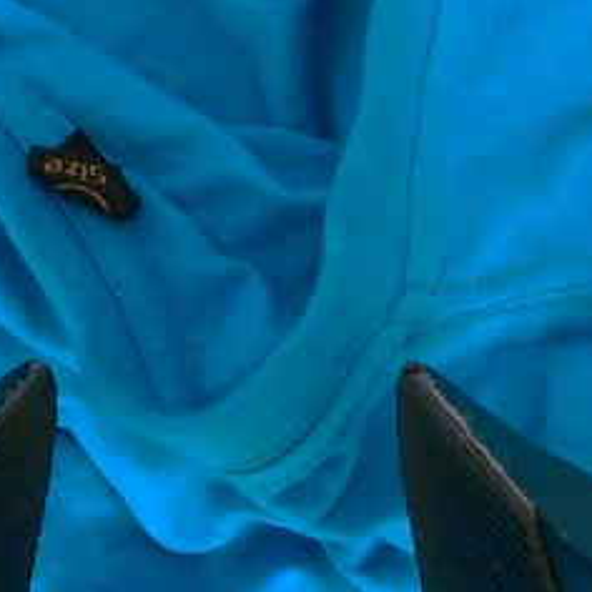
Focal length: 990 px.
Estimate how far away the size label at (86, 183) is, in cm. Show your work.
Actual size ≈ 1.6 cm
Edge pixels: (49, 145), (123, 220)
Size in pixels = √((123 - 49)² + (220 - 145)²) = 105 px
Distance from the camera = focal length × actual size / size in pixels = 990 × 1.6 / 105 = 15.1 cm
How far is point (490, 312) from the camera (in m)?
0.159
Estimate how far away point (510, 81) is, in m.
0.160
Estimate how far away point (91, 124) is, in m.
0.162
